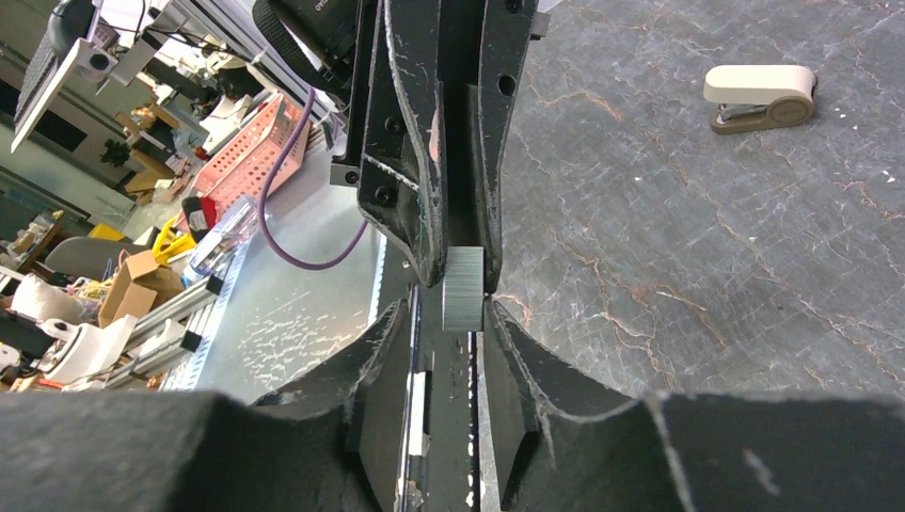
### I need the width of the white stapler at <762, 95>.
4.3 centimetres

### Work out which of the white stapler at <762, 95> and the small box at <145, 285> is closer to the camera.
The white stapler

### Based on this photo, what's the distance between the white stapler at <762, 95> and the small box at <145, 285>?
277.3 centimetres

